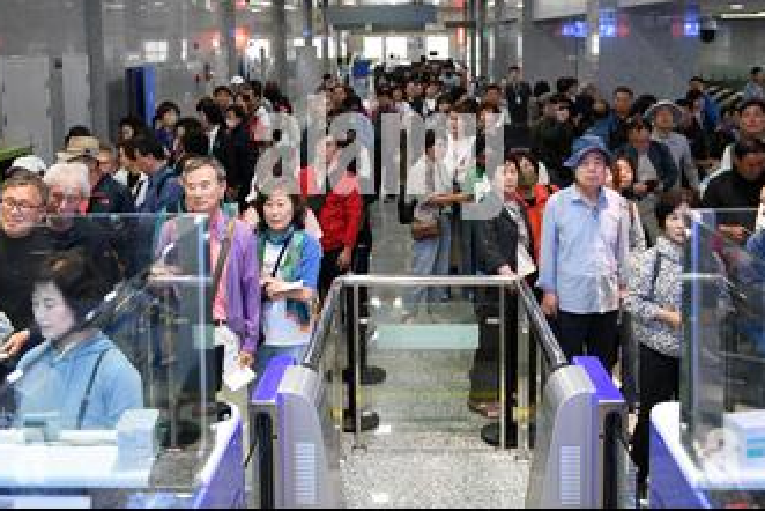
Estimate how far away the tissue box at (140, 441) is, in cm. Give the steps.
Opposite edges: (137, 408), (137, 467)
Physical size ≈ 15.8 cm
Size in pixels = 467 − 408 = 59 px
Focal length ≈ 970 px
Distance = focal length × physical size / size in pixels = 970 × 15.8 / 59 = 259.8 cm
